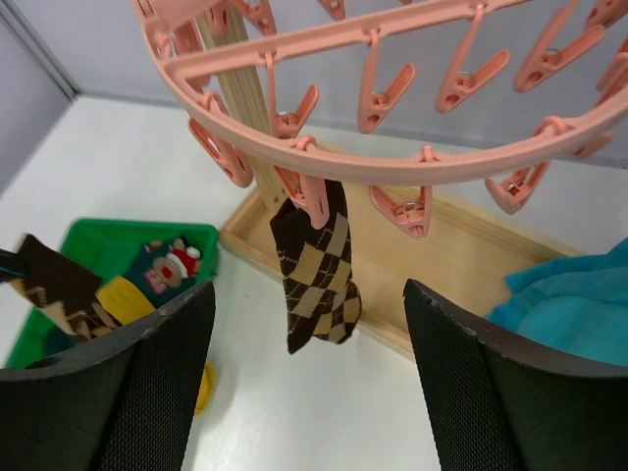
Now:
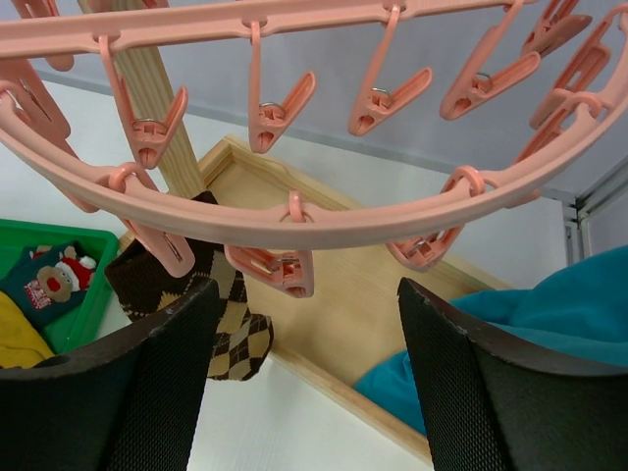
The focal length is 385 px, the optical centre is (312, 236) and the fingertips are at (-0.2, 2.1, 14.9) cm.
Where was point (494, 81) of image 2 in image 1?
[562, 54]
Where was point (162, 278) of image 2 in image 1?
[307, 231]
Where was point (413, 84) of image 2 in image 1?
[492, 65]
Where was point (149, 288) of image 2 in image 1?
[297, 239]
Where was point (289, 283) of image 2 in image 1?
[413, 221]
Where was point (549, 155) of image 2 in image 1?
[618, 102]
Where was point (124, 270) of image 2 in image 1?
[282, 222]
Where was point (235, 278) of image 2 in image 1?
[346, 238]
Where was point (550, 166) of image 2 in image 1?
[620, 108]
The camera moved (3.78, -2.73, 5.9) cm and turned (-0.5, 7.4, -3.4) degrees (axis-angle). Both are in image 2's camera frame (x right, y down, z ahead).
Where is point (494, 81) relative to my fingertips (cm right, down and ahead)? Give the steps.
In image 1: (562, 54)
Lens distortion: small, but there's too little parallax to triangulate reliably
Estimated depth ≈ 20.6 cm
Right of the camera ≈ 9.9 cm
Down from the camera ≈ -8.4 cm
Offset = (right, down, depth) − fingertips = (9.9, -8.4, 20.6) − (-0.2, 2.1, 14.9) = (10.1, -10.5, 5.7) cm
If I closed now, would that point be between the fingertips? no
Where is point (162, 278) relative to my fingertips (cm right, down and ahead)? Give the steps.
In image 1: (307, 231)
Lens distortion: small
Without the rotation = (307, 231) rotated by (0.5, -7.4, 3.4) degrees = (257, 226)
Parallax in x = 257 − 162 = 95 px
Pixels from centre = 257 − 312 = -55 px
Depth = (focal length × move right − pixels from centre × move ahead) ÷ parallax = (385 × 3.78 − (-55) × 5.9) ÷ 95 = (1455.3 − (-324.5)) ÷ 95 = 1779.8 ÷ 95 = 18.7 cm
Right of the camera = (x − centre x) × depth ÷ focal length = (162 − 312) × 18.7 ÷ 385 = -7.3 cm
Down from the camera = (y − centre y) × depth ÷ focal length = (278 − 236) × 18.7 ÷ 385 = 2.0 cm
Offset = (right, down, depth) − fingertips = (-7.3, 2.0, 18.7) − (-0.2, 2.1, 14.9) = (-7.1, -0.1, 3.8) cm
If I closed now, would that point be between the fingertips? no
